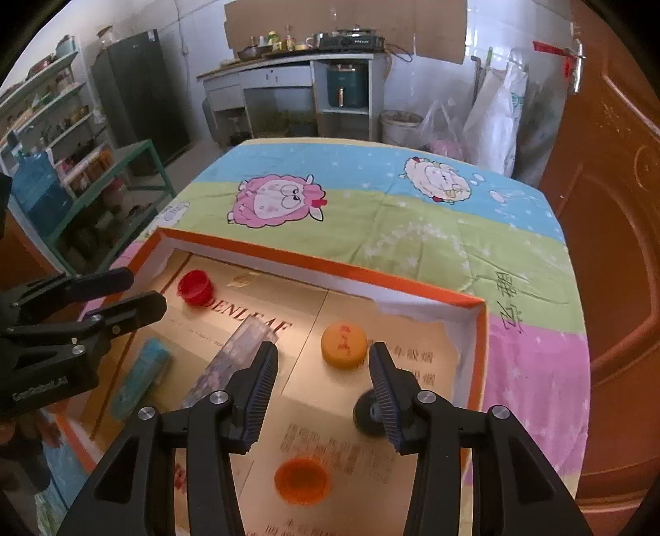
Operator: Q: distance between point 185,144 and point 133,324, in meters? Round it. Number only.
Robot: 2.84
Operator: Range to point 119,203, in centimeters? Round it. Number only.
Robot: 134
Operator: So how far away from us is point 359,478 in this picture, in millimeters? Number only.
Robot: 113
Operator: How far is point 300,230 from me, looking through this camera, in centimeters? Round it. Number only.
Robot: 24
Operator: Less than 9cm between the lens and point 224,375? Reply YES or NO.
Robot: NO
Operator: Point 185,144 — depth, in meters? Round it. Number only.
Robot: 2.11
